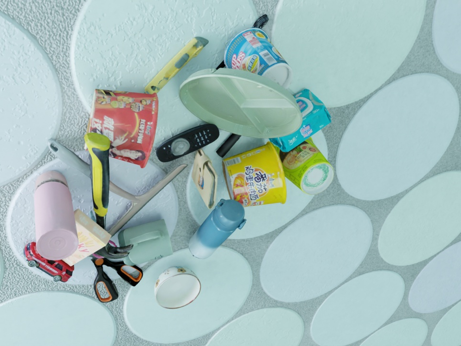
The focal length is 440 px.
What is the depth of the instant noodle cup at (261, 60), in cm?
80.1
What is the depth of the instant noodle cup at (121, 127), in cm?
77.6
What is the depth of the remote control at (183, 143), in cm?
89.6
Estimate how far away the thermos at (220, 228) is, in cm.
95.2
